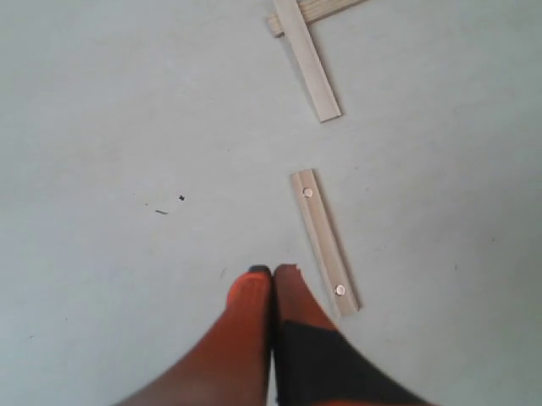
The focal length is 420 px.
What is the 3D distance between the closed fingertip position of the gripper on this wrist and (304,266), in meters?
0.193

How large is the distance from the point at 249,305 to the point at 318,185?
240 mm

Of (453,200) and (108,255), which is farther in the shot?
(453,200)

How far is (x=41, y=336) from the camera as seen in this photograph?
0.278 m

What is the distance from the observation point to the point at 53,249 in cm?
29.2

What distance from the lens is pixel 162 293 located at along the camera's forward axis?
29.3 centimetres

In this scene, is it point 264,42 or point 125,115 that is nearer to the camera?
point 125,115

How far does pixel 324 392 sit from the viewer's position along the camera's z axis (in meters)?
0.061

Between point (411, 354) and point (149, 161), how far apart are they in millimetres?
238

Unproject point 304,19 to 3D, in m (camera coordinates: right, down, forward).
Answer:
(0.029, -0.139, 0.352)

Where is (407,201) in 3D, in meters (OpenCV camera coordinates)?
(0.109, 0.014, 0.330)

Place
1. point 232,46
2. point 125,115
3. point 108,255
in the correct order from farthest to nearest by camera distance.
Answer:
point 232,46, point 125,115, point 108,255

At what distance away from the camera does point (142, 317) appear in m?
0.288

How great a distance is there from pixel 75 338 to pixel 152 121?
162 mm

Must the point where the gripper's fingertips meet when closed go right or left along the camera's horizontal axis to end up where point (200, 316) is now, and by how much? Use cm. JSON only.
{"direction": "left", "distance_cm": 5.0}

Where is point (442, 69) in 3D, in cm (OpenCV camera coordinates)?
(14.8, -9.8, 36.0)

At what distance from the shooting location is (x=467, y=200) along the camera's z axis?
335 millimetres

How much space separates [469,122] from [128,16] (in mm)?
294

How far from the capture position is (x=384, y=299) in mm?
310

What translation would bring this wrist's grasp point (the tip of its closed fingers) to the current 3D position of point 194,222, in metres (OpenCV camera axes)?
(-0.057, -0.003, 0.188)

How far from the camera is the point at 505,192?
340 millimetres

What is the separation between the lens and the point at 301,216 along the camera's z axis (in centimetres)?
31.8

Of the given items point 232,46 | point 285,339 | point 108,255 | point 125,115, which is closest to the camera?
point 285,339

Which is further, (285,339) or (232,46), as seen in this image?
(232,46)

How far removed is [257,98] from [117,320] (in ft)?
0.635

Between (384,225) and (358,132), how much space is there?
7.8cm

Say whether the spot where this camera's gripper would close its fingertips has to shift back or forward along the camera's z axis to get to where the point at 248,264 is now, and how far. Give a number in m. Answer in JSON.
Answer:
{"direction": "forward", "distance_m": 0.185}
